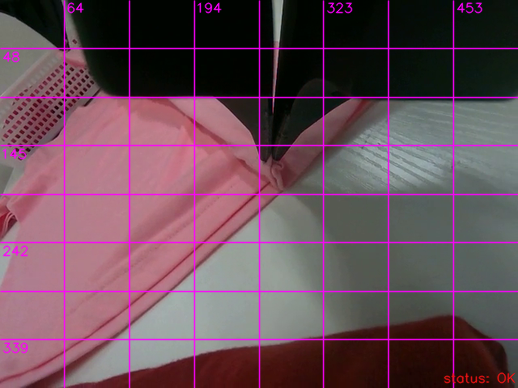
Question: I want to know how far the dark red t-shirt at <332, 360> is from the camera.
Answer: approx. 87 millimetres

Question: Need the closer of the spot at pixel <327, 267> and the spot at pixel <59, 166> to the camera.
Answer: the spot at pixel <327, 267>

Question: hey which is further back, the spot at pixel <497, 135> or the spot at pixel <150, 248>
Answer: the spot at pixel <150, 248>

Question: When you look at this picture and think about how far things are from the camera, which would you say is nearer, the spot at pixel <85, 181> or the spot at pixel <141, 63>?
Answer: the spot at pixel <141, 63>

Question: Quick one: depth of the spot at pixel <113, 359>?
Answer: approx. 152 millimetres

